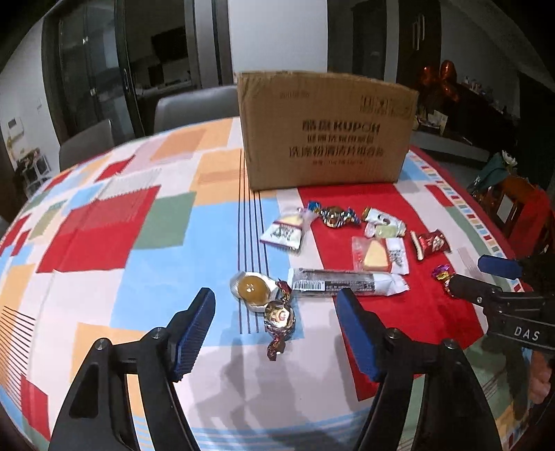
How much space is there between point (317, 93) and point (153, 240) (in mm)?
255

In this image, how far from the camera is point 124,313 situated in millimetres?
162

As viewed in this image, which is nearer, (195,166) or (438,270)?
(438,270)

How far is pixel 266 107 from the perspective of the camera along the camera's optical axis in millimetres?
199

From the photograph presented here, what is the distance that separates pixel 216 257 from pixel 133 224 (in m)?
0.152

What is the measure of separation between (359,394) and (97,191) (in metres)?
0.546

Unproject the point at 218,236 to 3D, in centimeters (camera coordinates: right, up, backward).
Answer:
(-6.3, -0.1, -23.1)

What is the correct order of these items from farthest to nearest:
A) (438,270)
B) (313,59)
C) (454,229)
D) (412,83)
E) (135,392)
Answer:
1. (412,83)
2. (313,59)
3. (454,229)
4. (438,270)
5. (135,392)

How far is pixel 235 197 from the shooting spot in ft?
0.914

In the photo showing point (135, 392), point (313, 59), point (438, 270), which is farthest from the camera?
point (313, 59)

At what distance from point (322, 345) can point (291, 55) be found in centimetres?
144.6

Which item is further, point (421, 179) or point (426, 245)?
point (421, 179)

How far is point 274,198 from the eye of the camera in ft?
0.898

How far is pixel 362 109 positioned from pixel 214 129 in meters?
0.424

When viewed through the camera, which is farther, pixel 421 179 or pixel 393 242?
pixel 421 179

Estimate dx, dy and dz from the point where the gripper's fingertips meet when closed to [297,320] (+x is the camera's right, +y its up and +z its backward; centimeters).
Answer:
(1.8, -3.3, -3.2)

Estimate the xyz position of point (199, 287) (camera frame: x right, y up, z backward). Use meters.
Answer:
(-0.070, -0.048, -0.186)

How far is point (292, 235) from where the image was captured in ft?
0.698

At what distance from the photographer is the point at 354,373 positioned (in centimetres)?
12.8

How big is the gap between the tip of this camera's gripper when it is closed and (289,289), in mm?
42

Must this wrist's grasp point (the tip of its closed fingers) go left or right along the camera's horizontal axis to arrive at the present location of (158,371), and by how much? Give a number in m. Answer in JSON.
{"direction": "left", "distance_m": 0.038}

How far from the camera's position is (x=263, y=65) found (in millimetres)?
1001

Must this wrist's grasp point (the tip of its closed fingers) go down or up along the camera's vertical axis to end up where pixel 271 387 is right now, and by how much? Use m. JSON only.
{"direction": "down", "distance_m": 0.074}

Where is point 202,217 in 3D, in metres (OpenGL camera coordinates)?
(-0.091, 0.024, -0.254)

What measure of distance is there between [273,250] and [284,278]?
0.035 meters

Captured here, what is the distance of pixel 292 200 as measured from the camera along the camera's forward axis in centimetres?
27.0

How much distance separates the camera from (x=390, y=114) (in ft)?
0.691
